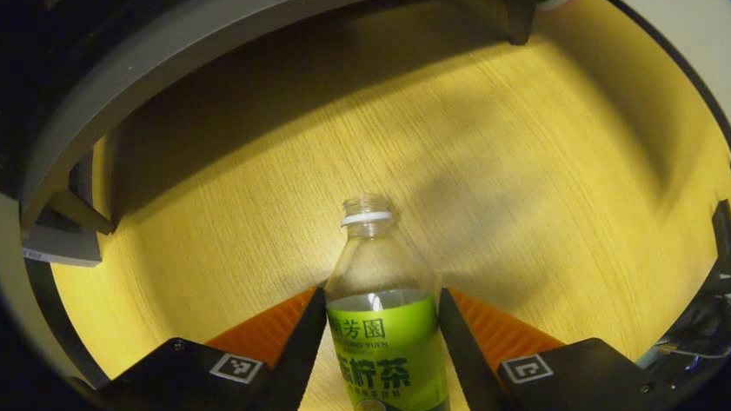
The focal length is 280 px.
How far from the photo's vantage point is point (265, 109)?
203 millimetres

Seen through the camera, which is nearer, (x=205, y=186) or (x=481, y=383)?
(x=481, y=383)

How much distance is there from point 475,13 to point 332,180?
9.59 inches

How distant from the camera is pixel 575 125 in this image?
17.4 cm

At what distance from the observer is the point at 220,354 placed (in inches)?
2.88

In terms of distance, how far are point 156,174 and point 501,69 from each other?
328mm

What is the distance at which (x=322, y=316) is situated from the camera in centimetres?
14.0

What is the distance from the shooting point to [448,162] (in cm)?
18.1

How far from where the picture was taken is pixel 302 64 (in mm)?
208

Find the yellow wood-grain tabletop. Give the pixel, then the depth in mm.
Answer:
(507, 152), 177 mm

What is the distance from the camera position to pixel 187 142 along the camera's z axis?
0.674 ft

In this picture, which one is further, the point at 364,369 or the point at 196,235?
the point at 196,235

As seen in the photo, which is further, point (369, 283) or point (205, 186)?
point (205, 186)

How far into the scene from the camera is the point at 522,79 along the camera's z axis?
0.185m

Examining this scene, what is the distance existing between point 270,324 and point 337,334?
0.039 m

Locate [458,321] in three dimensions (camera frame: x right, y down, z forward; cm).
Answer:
(4.2, 6.3, 11.6)

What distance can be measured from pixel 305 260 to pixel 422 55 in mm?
206

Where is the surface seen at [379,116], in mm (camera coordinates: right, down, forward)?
(10, -73, 192)

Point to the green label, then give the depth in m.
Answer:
(389,352), 0.119 m
